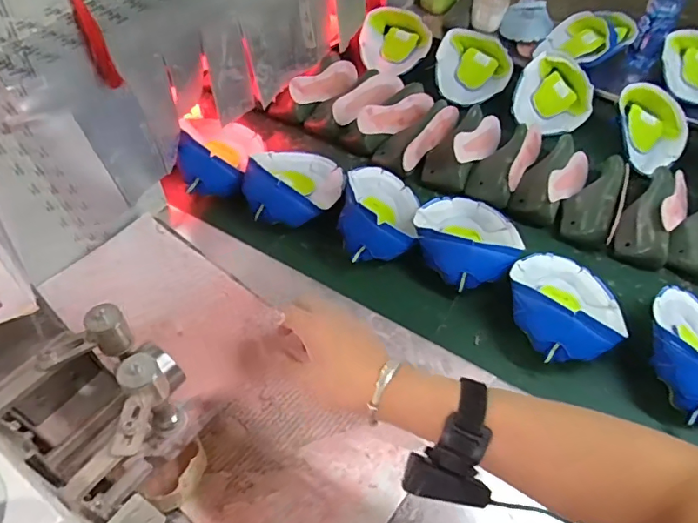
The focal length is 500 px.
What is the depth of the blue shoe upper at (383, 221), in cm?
83.8
